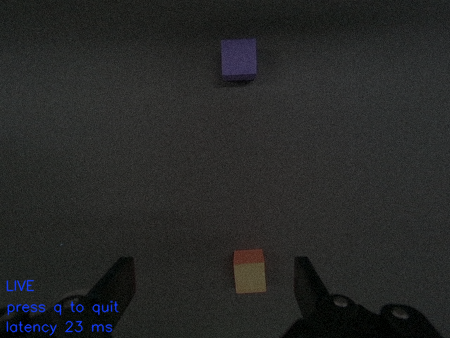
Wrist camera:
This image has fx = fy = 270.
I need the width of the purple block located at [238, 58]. 2.5 in
